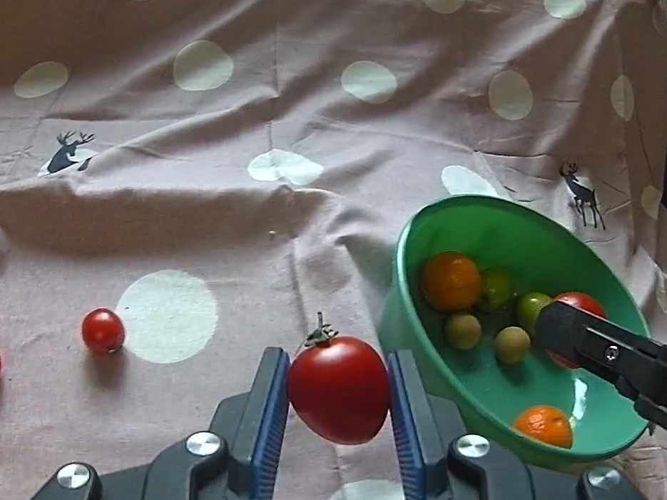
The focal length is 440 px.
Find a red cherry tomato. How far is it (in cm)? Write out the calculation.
Position in the image: (336, 383)
Endpoints: (313, 430), (367, 344)
Span in pixels = sqrt((367 - 313)^2 + (430 - 344)^2) = 102 px
True span: about 2.7 cm
Distance = focal length * true span / span in pixels = 440 * 2.7 / 102 = 11.6 cm
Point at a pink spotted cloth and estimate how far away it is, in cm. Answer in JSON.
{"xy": [197, 128], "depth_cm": 37.7}
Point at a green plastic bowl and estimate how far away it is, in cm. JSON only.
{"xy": [499, 232], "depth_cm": 33.5}
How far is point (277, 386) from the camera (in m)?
0.102
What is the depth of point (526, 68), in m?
0.536
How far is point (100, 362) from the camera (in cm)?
22.9
